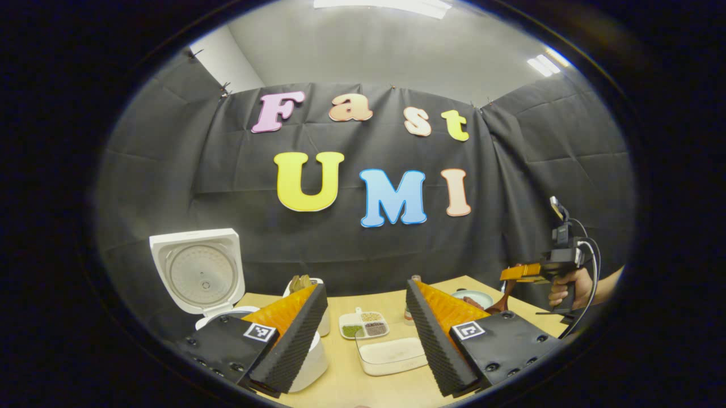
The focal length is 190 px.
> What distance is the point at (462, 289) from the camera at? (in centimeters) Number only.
71.5
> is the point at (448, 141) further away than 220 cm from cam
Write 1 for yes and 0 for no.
0
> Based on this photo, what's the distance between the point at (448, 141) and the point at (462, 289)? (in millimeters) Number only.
955
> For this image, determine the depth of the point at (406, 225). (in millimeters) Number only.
900
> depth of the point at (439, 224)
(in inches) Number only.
36.3
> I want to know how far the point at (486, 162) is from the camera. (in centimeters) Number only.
88.3
